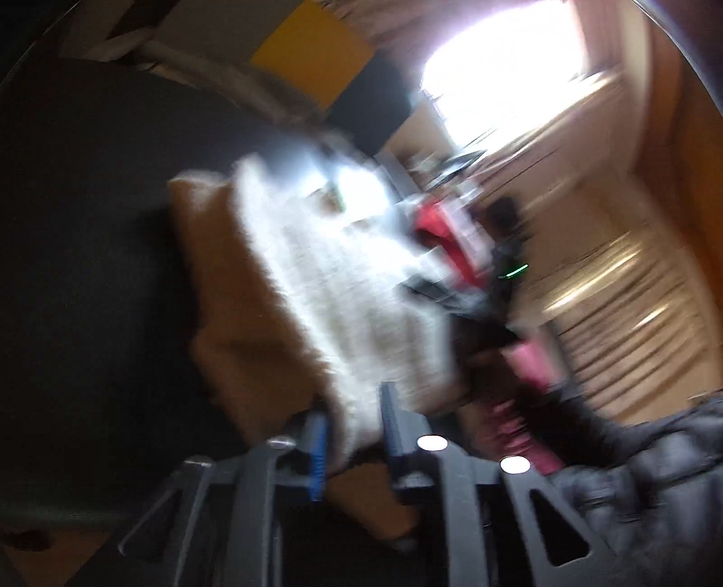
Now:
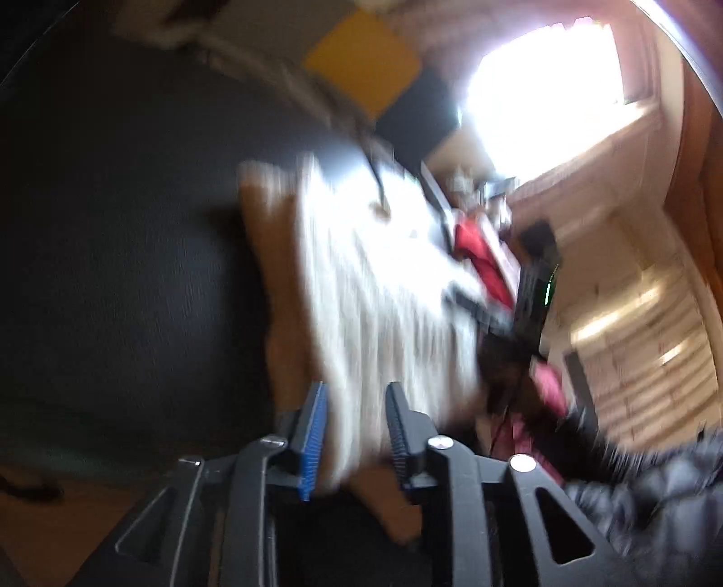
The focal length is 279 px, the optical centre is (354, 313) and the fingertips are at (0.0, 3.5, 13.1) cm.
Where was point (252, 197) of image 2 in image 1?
[185, 204]
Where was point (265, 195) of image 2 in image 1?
[200, 201]
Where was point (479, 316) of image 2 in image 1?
[447, 301]
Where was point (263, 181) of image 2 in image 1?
[198, 187]
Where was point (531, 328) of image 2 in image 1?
[503, 307]
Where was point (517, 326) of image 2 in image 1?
[489, 307]
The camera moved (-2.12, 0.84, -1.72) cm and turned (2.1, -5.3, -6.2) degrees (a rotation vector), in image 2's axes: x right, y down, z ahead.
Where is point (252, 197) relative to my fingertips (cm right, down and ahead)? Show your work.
In image 1: (185, 204)
Lens distortion: too large to triangulate
Depth: about 19.5 cm
Right of the camera: about -8.0 cm
Down from the camera: about -9.2 cm
From the fingertips = (right, down, depth) - fingertips = (-8.0, -9.2, 19.5) - (0.0, 3.5, 13.1) = (-8.0, -12.7, 6.4) cm
Would the fingertips close on that exact spot? no
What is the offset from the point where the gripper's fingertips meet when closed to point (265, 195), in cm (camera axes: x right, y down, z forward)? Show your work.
In image 1: (200, 201)
Lens distortion: too large to triangulate
Depth: about 19.6 cm
Right of the camera: about -7.0 cm
Down from the camera: about -9.2 cm
From the fingertips = (right, down, depth) - fingertips = (-7.0, -9.2, 19.6) - (0.0, 3.5, 13.1) = (-7.0, -12.7, 6.5) cm
Would the fingertips close on that exact spot? no
